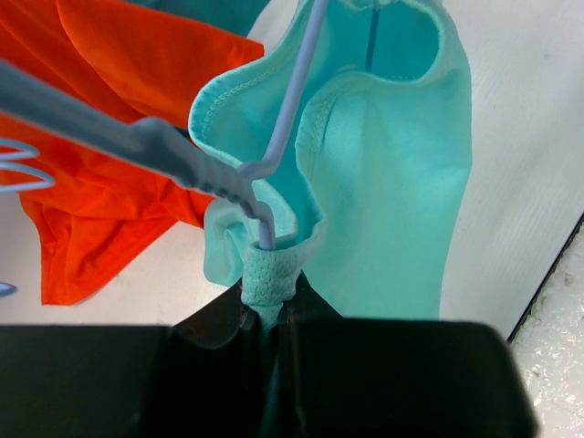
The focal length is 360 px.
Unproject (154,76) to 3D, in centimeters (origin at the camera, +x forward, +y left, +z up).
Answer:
(24.8, 9.4, 10.4)

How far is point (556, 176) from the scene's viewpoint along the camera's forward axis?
328 millimetres

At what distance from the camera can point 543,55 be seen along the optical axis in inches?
13.48

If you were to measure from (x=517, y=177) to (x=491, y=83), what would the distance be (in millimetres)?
99

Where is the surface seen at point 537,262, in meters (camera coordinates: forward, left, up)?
(0.326, -0.230, -0.035)

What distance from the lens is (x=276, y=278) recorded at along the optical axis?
0.099 meters

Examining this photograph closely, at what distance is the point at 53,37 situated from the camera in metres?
0.213

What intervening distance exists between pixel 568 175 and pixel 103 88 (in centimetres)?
40.6

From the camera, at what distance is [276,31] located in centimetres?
43.7

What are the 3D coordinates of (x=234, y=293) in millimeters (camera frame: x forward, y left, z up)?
(103, 15, -20)

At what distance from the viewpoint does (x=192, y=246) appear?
443 millimetres

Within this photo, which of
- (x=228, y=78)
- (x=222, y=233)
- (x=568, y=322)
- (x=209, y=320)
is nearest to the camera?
(x=209, y=320)

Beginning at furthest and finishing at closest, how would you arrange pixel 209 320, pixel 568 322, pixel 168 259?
pixel 168 259 > pixel 568 322 > pixel 209 320

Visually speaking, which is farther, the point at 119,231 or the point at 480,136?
the point at 119,231

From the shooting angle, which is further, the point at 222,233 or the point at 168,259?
the point at 168,259

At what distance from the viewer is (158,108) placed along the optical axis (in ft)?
0.927

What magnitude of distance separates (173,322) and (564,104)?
47.8 centimetres

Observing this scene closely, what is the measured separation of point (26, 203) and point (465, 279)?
55.5 centimetres

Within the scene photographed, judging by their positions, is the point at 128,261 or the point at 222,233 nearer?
the point at 222,233

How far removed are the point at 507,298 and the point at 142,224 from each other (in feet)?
1.388

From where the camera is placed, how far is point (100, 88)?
0.861 ft

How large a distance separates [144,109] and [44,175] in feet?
0.764

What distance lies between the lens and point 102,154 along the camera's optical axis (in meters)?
0.399
